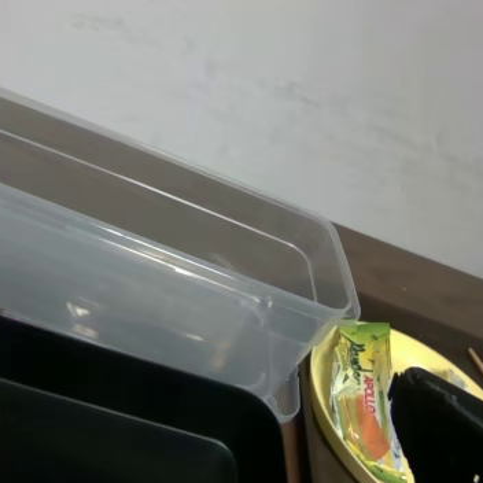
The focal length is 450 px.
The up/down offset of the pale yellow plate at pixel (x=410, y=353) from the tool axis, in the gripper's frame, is 7.9 in down.
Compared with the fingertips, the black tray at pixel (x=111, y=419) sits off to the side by 1.8 in left.
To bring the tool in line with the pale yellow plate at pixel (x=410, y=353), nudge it right.
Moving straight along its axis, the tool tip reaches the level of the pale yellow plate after 9.7 in.
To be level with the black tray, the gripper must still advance 4.7 in.
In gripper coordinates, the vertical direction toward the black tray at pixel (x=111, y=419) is down.
